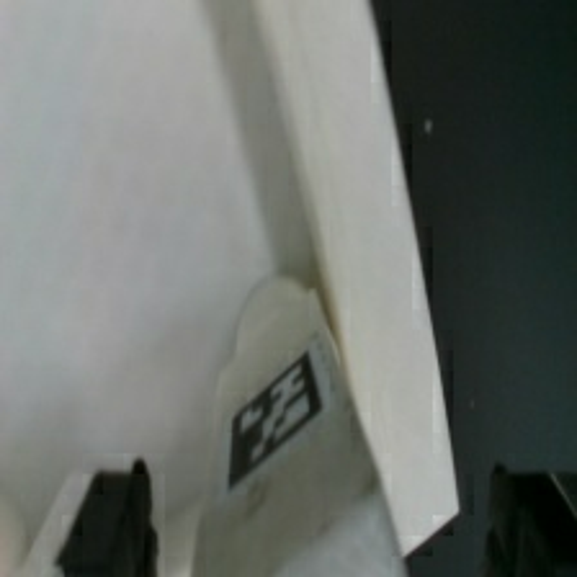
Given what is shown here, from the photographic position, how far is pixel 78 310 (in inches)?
5.46

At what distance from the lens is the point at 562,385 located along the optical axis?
16.9 centimetres

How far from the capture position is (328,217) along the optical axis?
12.0 centimetres

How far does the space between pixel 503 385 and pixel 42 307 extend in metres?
0.173

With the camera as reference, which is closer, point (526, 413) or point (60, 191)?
point (60, 191)

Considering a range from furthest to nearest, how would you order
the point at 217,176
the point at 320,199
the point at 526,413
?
1. the point at 526,413
2. the point at 217,176
3. the point at 320,199

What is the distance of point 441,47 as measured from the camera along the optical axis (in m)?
0.146

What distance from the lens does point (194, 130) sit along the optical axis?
13.7cm

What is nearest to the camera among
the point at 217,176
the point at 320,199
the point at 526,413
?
the point at 320,199

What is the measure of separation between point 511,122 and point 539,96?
12 millimetres

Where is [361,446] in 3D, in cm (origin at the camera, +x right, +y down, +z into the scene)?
(1.1, 1.4, 6.3)

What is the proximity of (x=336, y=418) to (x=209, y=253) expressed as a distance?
81 millimetres

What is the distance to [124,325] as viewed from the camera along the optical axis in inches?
5.56

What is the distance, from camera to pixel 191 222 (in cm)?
14.0

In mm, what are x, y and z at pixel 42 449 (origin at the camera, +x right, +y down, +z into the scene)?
(-87, 33, 142)

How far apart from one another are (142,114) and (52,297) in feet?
0.151

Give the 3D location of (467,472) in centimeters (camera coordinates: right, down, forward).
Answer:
(7.2, 4.4, 16.8)

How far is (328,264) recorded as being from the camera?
4.79 inches

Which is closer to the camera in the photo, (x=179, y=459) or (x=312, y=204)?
(x=312, y=204)

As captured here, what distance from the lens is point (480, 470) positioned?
0.555ft

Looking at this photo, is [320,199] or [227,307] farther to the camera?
[227,307]

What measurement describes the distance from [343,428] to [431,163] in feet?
0.330
